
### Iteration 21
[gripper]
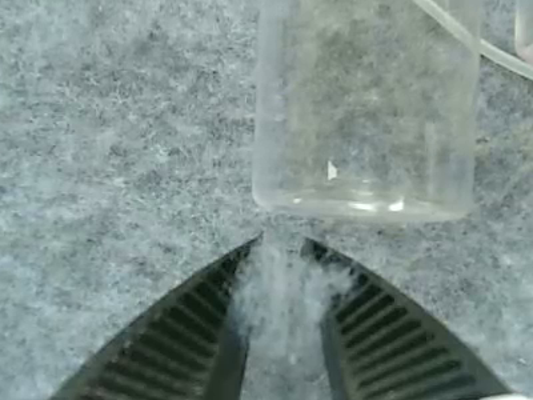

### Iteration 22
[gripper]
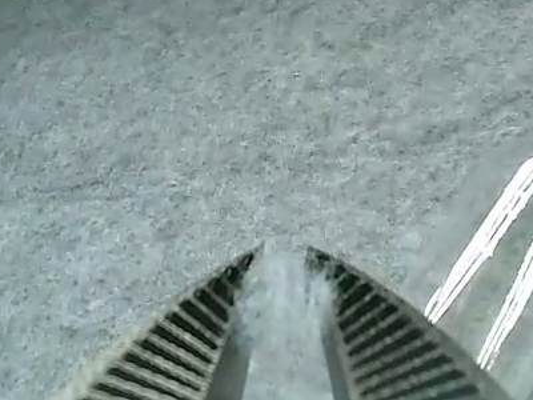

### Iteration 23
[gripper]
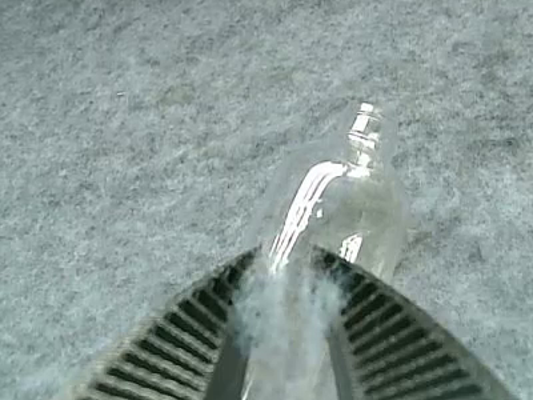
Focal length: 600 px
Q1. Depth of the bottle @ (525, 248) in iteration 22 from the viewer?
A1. 7.5 inches

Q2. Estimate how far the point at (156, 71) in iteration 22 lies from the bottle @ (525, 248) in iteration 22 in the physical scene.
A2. 7.0 inches

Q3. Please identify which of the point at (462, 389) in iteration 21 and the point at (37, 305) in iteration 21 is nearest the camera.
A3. the point at (462, 389) in iteration 21

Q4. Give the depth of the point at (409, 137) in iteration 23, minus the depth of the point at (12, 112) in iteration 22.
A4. -3.6 inches

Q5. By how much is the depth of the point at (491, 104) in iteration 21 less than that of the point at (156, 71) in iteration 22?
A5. 5.7 inches

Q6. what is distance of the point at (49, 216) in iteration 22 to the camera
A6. 10.2 inches

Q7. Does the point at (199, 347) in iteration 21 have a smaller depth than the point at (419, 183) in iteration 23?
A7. yes

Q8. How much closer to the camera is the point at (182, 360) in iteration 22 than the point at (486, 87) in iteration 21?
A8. 1.3 inches

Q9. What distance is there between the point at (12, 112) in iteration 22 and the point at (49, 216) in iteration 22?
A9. 2.7 inches

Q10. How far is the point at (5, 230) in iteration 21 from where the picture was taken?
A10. 5.7 inches

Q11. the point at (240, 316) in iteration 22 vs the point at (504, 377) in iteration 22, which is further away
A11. the point at (504, 377) in iteration 22

